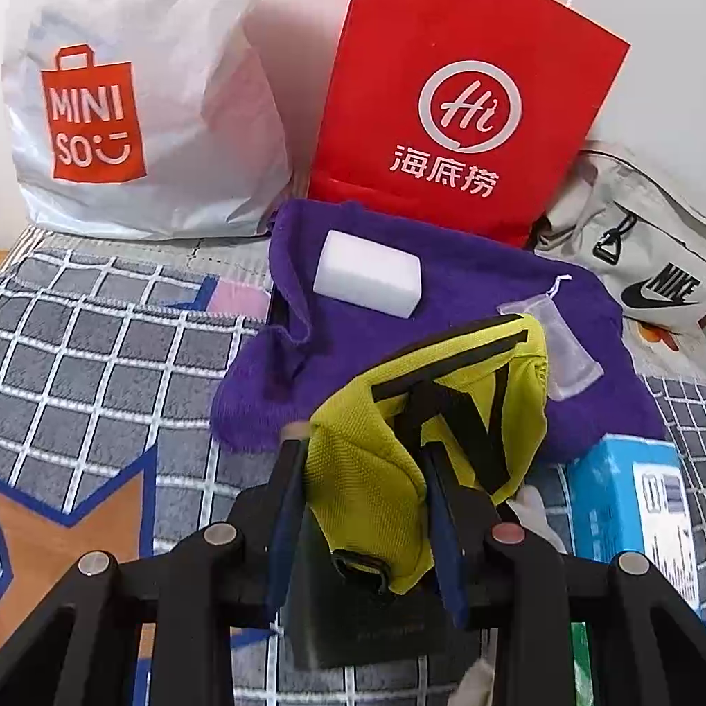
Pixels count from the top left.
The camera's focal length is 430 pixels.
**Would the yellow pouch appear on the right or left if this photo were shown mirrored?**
Left.

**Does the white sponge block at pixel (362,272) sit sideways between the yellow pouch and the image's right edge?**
No.

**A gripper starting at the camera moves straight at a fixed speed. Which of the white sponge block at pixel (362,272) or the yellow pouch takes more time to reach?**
The white sponge block.

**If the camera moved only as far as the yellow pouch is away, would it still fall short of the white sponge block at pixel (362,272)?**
Yes.

